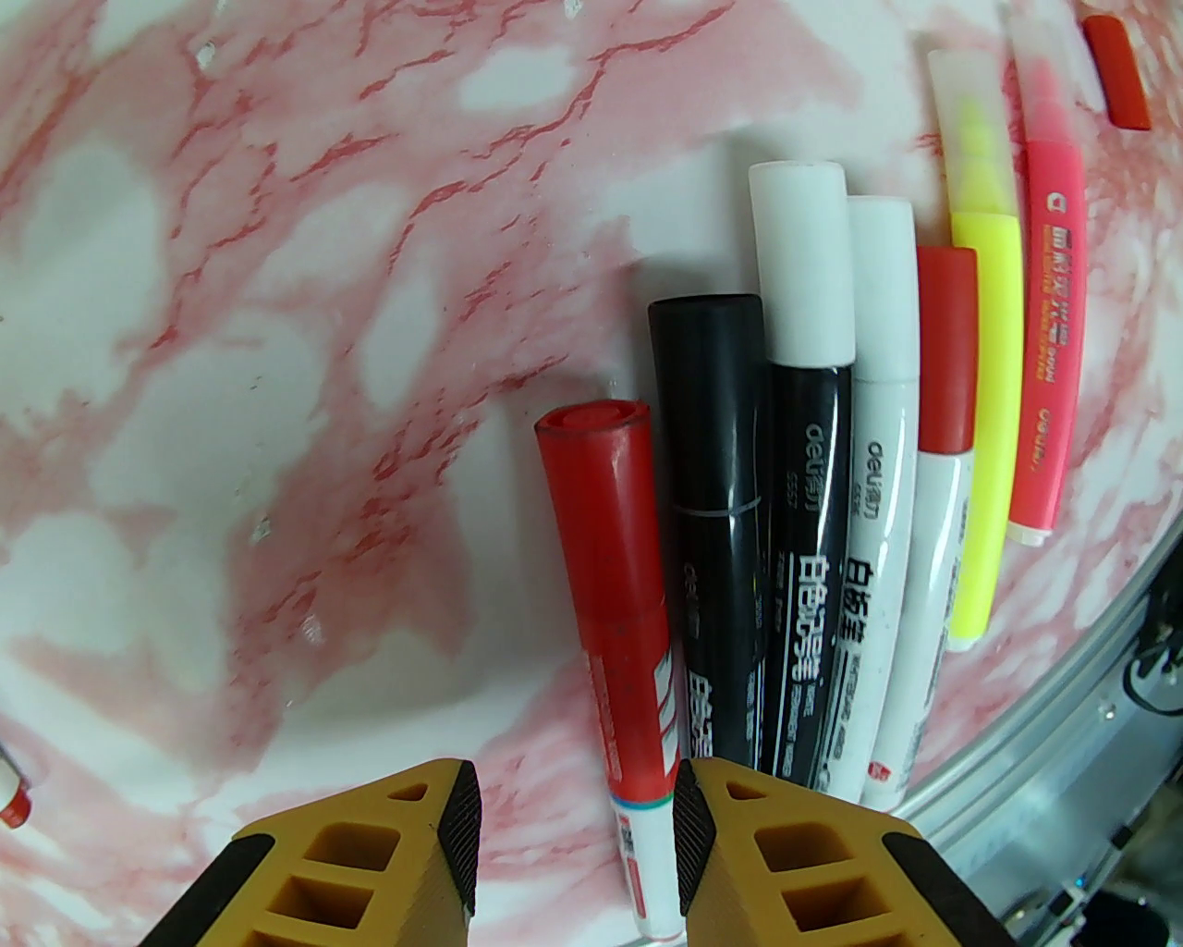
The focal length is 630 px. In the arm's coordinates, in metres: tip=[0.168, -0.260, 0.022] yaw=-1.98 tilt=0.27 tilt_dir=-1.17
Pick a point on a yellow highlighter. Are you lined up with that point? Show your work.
Yellow highlighter: at (983, 368)
Where the gripper would land: (521, 695)
Error right in the picture ≈ 0.087 m
Error up in the picture ≈ 0.063 m
Picture right, in the arm's axes = (cos(yaw), sin(yaw)) = (cos(-1.98), sin(-1.98)) = (-0.398, -0.917)
Picture up, in the arm's axes = (-sin(yaw), cos(yaw)) = (0.917, -0.398)
Move = error right · picture right + error up · picture up = 0.087 · (-0.398, -0.917) + 0.063 · (0.917, -0.398) = (0.023, -0.105) m
New position = tip + move = (0.168, -0.260) + (0.023, -0.105) = (0.191, -0.365) m
Length of the move = √(0.023² + (-0.105)²) = 0.107 m
Lined up (within 0.02 m)? 0.107 ≥ 0.02, so no
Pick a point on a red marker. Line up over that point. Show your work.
Red marker: at (609, 594)
Where the gripper would land: (521, 695)
Error right in the picture ≈ 0.011 m
Error up in the picture ≈ 0.027 m
Picture right, in the arm's axes = (cos(yaw), sin(yaw)) = (cos(-1.98), sin(-1.98)) = (-0.398, -0.917)
Picture up, in the arm's axes = (-sin(yaw), cos(yaw)) = (0.917, -0.398)
Move = error right · picture right + error up · picture up = 0.011 · (-0.398, -0.917) + 0.027 · (0.917, -0.398) = (0.020, -0.021) m
New position = tip + move = (0.168, -0.260) + (0.020, -0.021) = (0.188, -0.281) m
Length of the move = √(0.020² + (-0.021)²) = 0.029 m
Lined up before the move (within 0.02 m)? 0.029 ≥ 0.02, so no
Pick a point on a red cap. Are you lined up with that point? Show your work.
Red cap: at (948, 349)
Where the gripper would land: (521, 695)
Error right in the picture ≈ 0.073 m
Error up in the picture ≈ 0.065 m
Picture right, in the arm's axes = (cos(yaw), sin(yaw)) = (cos(-1.98), sin(-1.98)) = (-0.398, -0.917)
Picture up, in the arm's axes = (-sin(yaw), cos(yaw)) = (0.917, -0.398)
Move = error right · picture right + error up · picture up = 0.073 · (-0.398, -0.917) + 0.065 · (0.917, -0.398) = (0.031, -0.093) m
New position = tip + move = (0.168, -0.260) + (0.031, -0.093) = (0.199, -0.353) m
Length of the move = √(0.031² + (-0.093)²) = 0.098 m
Lined up (within 0.02 m)? 0.098 ≥ 0.02, so no
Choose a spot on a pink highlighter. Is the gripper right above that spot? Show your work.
Pink highlighter: at (1051, 368)
Where the gripper would land: (521, 695)
Error right in the picture ≈ 0.117 m
Error up in the picture ≈ 0.065 m
Picture right, in the arm's axes = (cos(yaw), sin(yaw)) = (cos(-1.98), sin(-1.98)) = (-0.398, -0.917)
Picture up, in the arm's axes = (-sin(yaw), cos(yaw)) = (0.917, -0.398)
Move = error right · picture right + error up · picture up = 0.117 · (-0.398, -0.917) + 0.065 · (0.917, -0.398) = (0.013, -0.133) m
New position = tip + move = (0.168, -0.260) + (0.013, -0.133) = (0.181, -0.393) m
Length of the move = √(0.013² + (-0.133)²) = 0.134 m
Lined up (within 0.02 m)? 0.134 ≥ 0.02, so no
